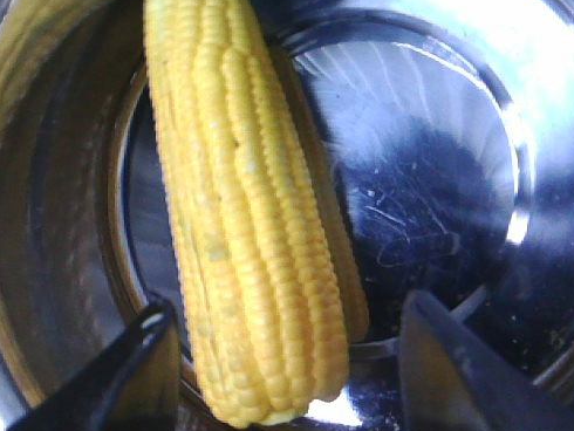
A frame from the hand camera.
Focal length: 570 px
The picture puts the surface at (442, 170) at a depth of 8.4 inches.
The camera is separated from the surface at (519, 131) by 8.1 inches.
Looking through the camera, the surface at (185, 336) is about 7.9 inches away.
The camera sees the surface at (26, 189) at a depth of 7.6 inches.
The camera is separated from the surface at (266, 247) by 6.7 inches.
Relative to the camera, the surface at (203, 60) sits at a depth of 7.1 inches.
